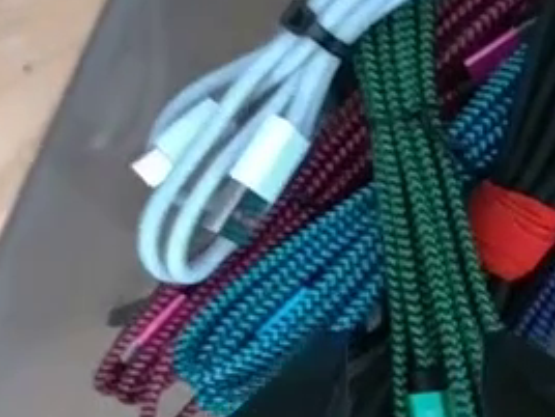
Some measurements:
The spot at (290,119) lies at roughly 0.149 m from the camera.
The spot at (25,19) lies at roughly 0.220 m from the camera.
The spot at (367,357) lies at roughly 0.154 m from the camera.
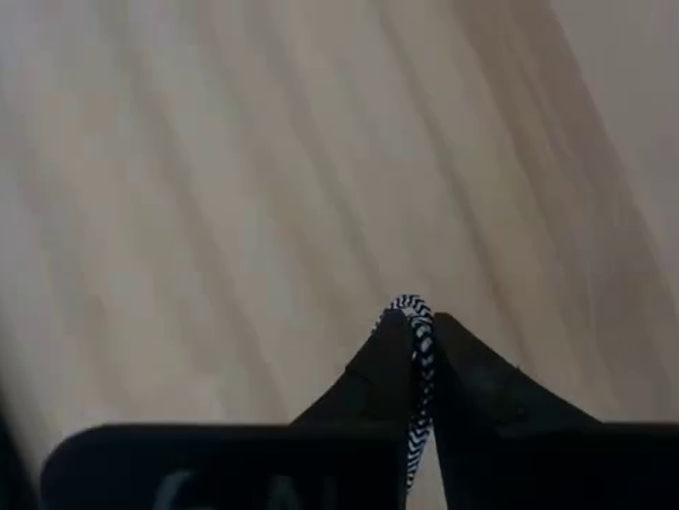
The spot at (217,360) lies at roughly 0.181 m from the camera.
The spot at (75,336) lies at roughly 0.202 m from the camera.
The spot at (444,420) lies at roughly 0.082 m from the camera.
